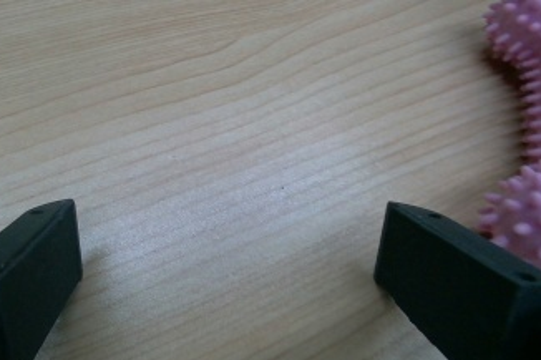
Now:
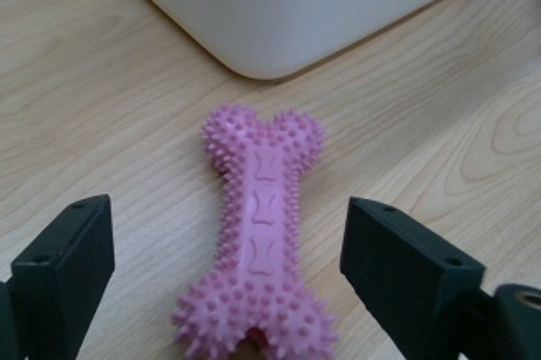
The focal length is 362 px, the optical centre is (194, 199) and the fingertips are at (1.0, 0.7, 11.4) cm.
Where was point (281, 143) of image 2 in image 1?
out of view
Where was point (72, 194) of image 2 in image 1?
[298, 62]
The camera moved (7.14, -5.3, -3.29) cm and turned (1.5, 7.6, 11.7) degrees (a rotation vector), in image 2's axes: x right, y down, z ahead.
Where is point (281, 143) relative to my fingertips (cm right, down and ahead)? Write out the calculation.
Match in image 1: out of view, so can't triangulate
Depth ≈ 16.1 cm
Right of the camera = (x − centre x) × depth ÷ focal length = (281 − 194) × 16.1 ÷ 362 = 3.9 cm
Down from the camera = (y − centre y) × depth ÷ focal length = (143 − 199) × 16.1 ÷ 362 = -2.5 cm
Offset = (right, down, depth) − fingertips = (3.9, -2.5, 16.1) − (1.0, 0.7, 11.4) = (2.9, -3.2, 4.7) cm
If I closed now, would that point be between the fingertips? no
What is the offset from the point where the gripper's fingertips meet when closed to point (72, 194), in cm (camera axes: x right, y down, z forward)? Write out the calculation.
Match in image 1: (298, 62)
Lens distortion: small
Without the rotation = (298, 62) rotated by (-1.5, -7.6, -11.7) degrees = (220, 63)
Shift in x = 220 − 72 = 148 px
Pixels from centre = 220 − 194 = 26 px
Depth = (focal length × move right − pixels from centre × move ahead) ÷ shift = (362 × 7.14 − 26 × (-3.29)) ÷ 148 = (2584.68 − (-85.54)) ÷ 148 = 2670.22 ÷ 148 = 18.0 cm
Right of the camera = (x − centre x) × depth ÷ focal length = (72 − 194) × 18.0 ÷ 362 = -6.1 cm
Down from the camera = (y − centre y) × depth ÷ focal length = (194 − 199) × 18.0 ÷ 362 = -0.2 cm
Offset = (right, down, depth) − fingertips = (-6.1, -0.2, 18.0) − (1.0, 0.7, 11.4) = (-7.1, -0.9, 6.6) cm
If I closed now, would that point be between the fingertips? no
